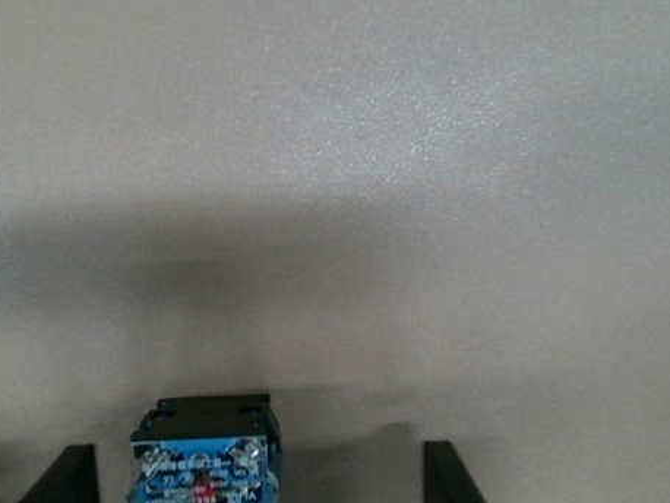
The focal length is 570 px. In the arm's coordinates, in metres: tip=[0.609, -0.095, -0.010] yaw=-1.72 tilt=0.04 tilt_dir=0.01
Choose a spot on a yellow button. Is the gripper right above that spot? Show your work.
Yellow button: pixel (202, 487)
Spot straight below the gripper: (260, 453)
Gap right in the picture ≈ -0.013 m
Gap up in the picture ≈ 0.003 m
Picture right, in the arm's axes = (cos(yaw), sin(yaw)) = (cos(-1.72), sin(-1.72)) = (-0.149, -0.989)
Picture up, in the arm's axes = (-sin(yaw), cos(yaw)) = (0.989, -0.149)
Move = gap right · picture right + gap up · picture up = -0.013 · (-0.149, -0.989) + 0.003 · (0.989, -0.149) = (0.005, 0.012) m
Goal = tip + move = (0.609, -0.095) + (0.005, 0.012) = (0.614, -0.083) m
Length of the move = √(0.005² + 0.012²) = 0.013 m
Lined up (within 0.02 m)? 0.013 < 0.02, so yes
